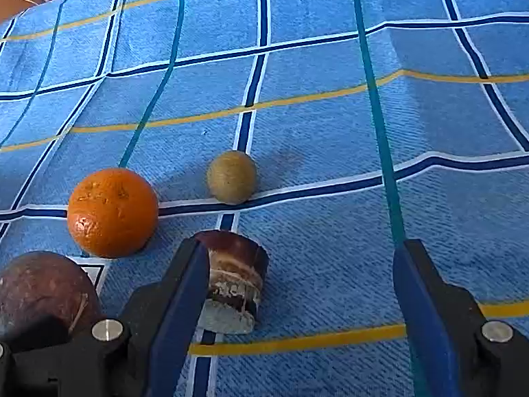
| line length the small tan round fruit at x=230, y=175 to the orange at x=112, y=206 | 0.057 m |
| width across the small tan round fruit at x=230, y=175 | 0.024 m |
